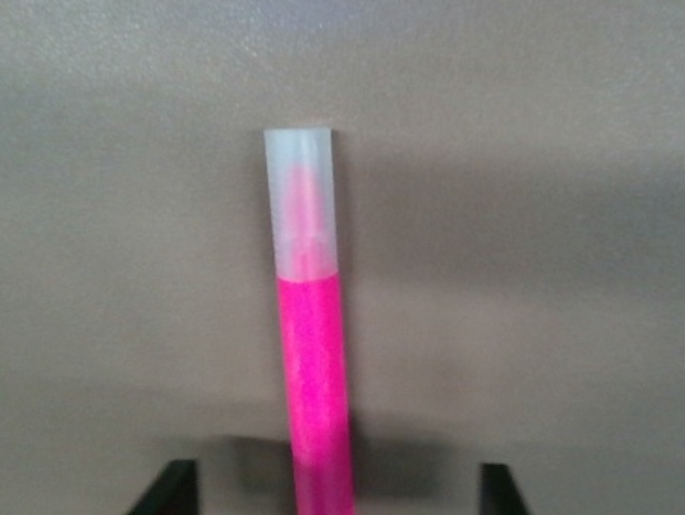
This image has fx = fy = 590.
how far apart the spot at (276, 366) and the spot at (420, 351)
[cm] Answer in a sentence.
The real-world distance between the spot at (276, 366) and the spot at (420, 351) is approximately 3.7 cm.
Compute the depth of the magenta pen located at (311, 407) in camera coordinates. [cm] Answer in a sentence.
In this image, the depth of the magenta pen located at (311, 407) is roughly 14.1 cm.
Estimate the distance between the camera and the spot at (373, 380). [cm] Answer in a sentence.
The spot at (373, 380) appears at a camera distance of 15.1 cm.
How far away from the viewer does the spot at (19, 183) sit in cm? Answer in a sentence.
The depth of the spot at (19, 183) is 14.6 cm.
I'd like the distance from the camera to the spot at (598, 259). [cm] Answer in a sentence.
The camera's distance to the spot at (598, 259) comes out to 14.0 cm.
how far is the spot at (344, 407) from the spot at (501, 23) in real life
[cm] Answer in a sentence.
The distance separating the spot at (501, 23) and the spot at (344, 407) is roughly 9.7 cm.
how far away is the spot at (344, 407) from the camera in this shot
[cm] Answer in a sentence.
The distance between the lens and the spot at (344, 407) is 14.6 cm.
